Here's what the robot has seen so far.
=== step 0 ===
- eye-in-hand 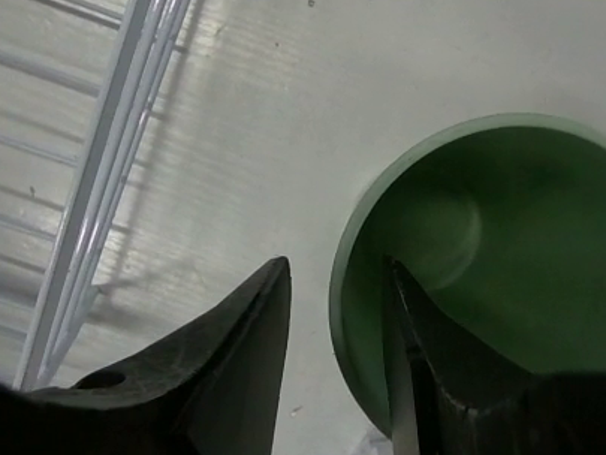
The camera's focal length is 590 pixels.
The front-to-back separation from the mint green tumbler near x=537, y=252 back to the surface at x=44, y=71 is 0.06 m.
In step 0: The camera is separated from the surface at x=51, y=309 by 0.15 m.
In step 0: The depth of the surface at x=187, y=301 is 0.26 m.
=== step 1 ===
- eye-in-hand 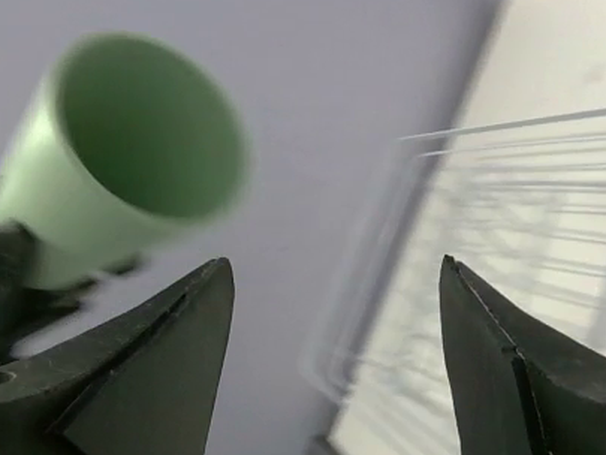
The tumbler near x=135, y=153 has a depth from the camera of 0.30 m.
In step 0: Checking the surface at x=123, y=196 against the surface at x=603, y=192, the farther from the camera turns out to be the surface at x=123, y=196.
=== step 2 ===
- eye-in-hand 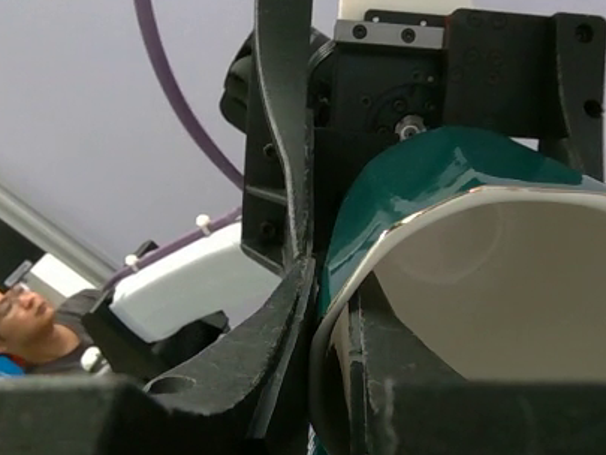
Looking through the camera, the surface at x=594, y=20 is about 0.21 m away.
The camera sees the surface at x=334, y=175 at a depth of 0.24 m.
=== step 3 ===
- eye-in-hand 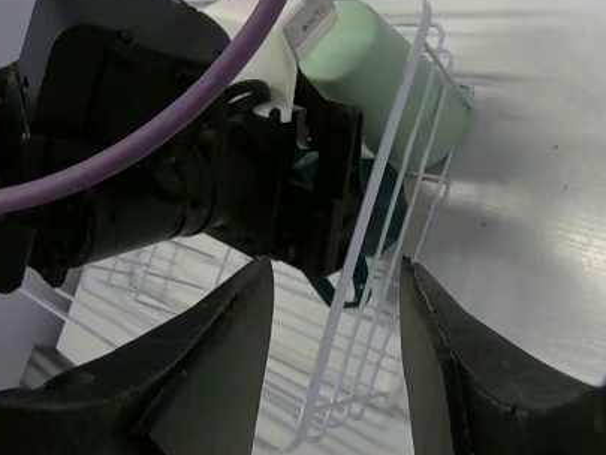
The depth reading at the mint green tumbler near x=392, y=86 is 0.37 m.
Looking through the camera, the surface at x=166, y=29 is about 0.22 m away.
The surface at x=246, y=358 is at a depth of 0.12 m.
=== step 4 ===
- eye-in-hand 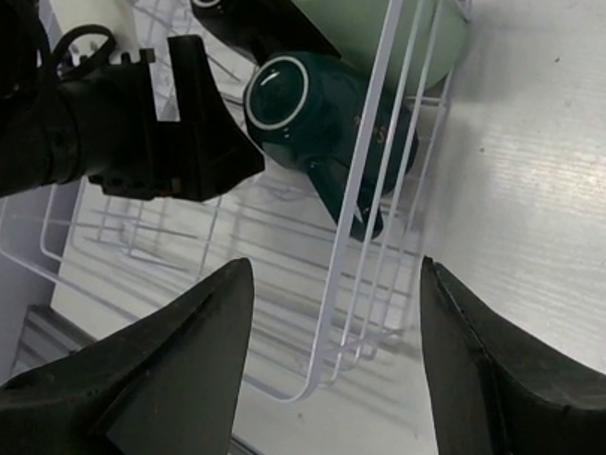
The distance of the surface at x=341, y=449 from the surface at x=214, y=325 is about 0.37 m.
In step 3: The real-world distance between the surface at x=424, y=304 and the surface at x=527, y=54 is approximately 0.39 m.
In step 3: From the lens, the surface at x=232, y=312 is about 0.11 m away.
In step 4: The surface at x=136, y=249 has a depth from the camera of 0.64 m.
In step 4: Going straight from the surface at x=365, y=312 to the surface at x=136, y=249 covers 0.32 m.
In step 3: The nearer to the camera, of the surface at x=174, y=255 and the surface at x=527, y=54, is the surface at x=527, y=54.
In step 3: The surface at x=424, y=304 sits 0.11 m from the camera.
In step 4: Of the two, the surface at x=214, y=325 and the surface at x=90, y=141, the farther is the surface at x=90, y=141.
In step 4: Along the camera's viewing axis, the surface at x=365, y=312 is 0.41 m out.
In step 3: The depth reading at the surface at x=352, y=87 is 0.37 m.
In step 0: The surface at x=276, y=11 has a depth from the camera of 0.25 m.
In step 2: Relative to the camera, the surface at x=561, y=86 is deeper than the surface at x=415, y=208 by 0.09 m.
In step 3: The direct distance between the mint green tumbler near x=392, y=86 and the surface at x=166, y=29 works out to 0.19 m.
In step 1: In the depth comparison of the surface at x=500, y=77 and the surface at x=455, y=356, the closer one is the surface at x=455, y=356.
